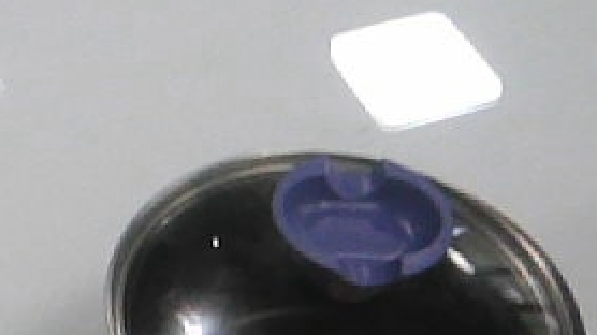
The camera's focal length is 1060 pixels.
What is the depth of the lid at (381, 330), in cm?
39.6
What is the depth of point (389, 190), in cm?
39.8
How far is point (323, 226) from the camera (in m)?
0.383
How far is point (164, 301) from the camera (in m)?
0.409
